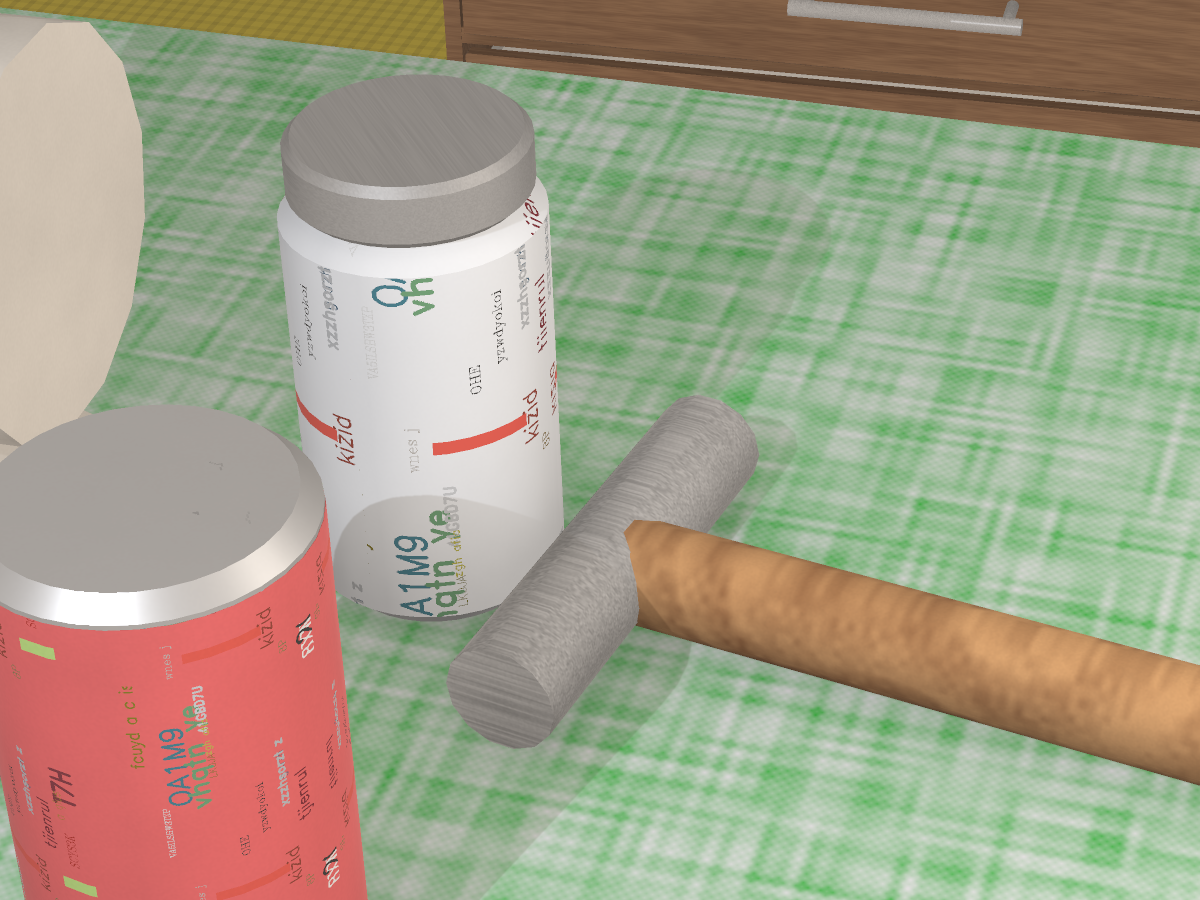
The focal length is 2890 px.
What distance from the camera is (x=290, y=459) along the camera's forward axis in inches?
20.64

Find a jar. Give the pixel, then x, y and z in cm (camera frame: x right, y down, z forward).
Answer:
[423, 340], at (-3.9, -2.4, 63.0)

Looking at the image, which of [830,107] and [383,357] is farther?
[830,107]

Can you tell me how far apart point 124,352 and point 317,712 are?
27.9 cm

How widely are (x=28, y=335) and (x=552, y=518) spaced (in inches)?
5.58

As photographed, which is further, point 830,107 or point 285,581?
point 830,107

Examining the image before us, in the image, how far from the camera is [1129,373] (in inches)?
29.92

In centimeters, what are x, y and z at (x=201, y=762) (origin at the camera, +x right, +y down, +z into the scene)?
(-7.1, 5.5, 51.1)

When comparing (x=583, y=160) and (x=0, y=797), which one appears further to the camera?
(x=583, y=160)

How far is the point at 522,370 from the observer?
2.126 feet

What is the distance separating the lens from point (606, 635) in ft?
2.13

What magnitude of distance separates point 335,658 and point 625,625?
136mm

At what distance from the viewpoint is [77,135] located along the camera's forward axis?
60.7 cm

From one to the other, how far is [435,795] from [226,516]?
0.14 m

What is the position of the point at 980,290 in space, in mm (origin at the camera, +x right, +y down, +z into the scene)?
(105, -44, 796)

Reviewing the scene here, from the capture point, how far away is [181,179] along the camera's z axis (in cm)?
86.3

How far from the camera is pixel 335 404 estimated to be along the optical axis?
647 mm

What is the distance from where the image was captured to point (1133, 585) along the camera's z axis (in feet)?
2.25
